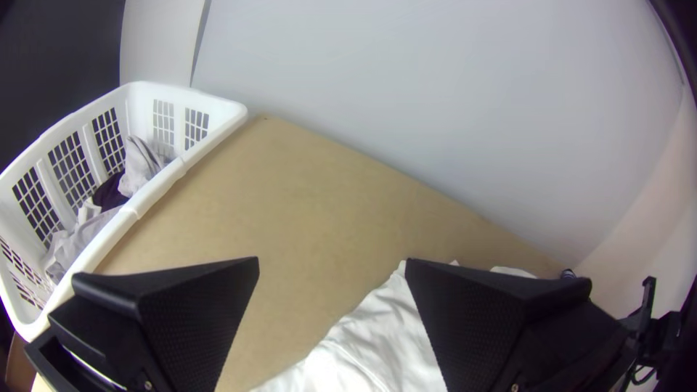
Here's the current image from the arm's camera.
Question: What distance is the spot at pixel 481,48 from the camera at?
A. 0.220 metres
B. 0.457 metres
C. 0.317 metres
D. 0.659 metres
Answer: B

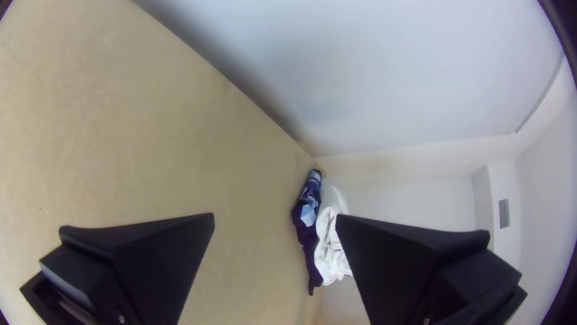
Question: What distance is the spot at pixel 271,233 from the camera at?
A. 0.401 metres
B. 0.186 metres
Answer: A

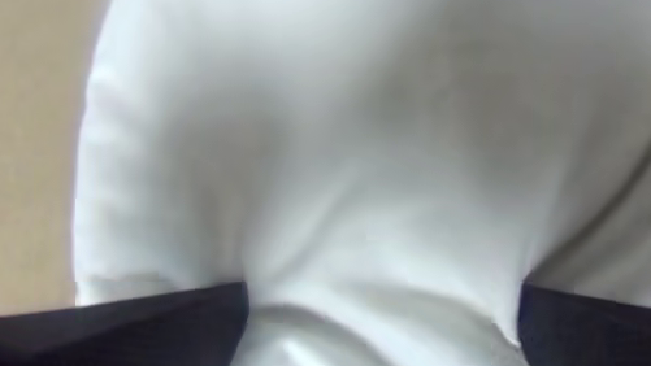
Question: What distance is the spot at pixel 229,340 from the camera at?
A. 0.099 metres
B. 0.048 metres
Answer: A

